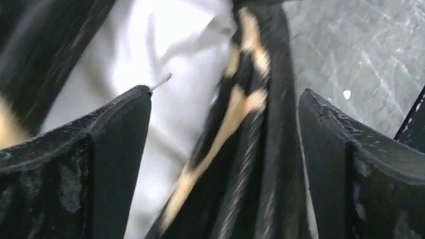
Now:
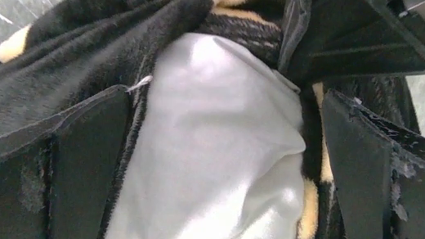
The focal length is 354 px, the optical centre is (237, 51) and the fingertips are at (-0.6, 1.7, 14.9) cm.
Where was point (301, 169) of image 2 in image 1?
[231, 38]
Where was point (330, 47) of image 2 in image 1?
out of view
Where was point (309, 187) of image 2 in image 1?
[235, 49]
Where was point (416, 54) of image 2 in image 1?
out of view
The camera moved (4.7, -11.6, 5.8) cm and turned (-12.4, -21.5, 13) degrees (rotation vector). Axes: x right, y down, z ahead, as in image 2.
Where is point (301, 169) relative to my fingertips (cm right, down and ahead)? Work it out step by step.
Same point in image 1: (231, 38)
Lens distortion: small
With the camera's turn undone = (231, 38) rotated by (12.4, 21.5, -13) degrees = (358, -59)
Shift in y = -59 - 169 = -228 px
Pixels from centre = -59 - 51 = -110 px
Depth = (focal length * move down - pixels from centre * move ahead) / shift = (354 * (-11.6) - (-110) * 5.8) / (-228) = (-4106.4 - (-638)) / (-228) = -3468.4 / (-228) = 15.2 cm
Right of the camera = (x - centre x) * depth / focal length = (301 - 237) * 15.2 / 354 = 2.7 cm
Down from the camera = (y - centre y) * depth / focal length = (169 - 51) * 15.2 / 354 = 5.1 cm
Offset = (right, down, depth) - fingertips = (2.7, 5.1, 15.2) - (-0.6, 1.7, 14.9) = (3.3, 3.4, 0.3) cm
If I closed now, would that point be between the fingertips? no
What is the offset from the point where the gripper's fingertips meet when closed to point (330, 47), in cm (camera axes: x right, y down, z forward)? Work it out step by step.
Same point in image 1: out of view, so can't triangulate
Depth by eye ≈ 15.3 cm
Right of the camera = (x - centre x) * depth / focal length = (330 - 237) * 15.3 / 354 = 4.0 cm
Down from the camera = (y - centre y) * depth / focal length = (47 - 51) * 15.3 / 354 = -0.2 cm
Offset = (right, down, depth) - fingertips = (4.0, -0.2, 15.3) - (-0.6, 1.7, 14.9) = (4.6, -1.9, 0.4) cm
If I closed now, would that point be between the fingertips? no
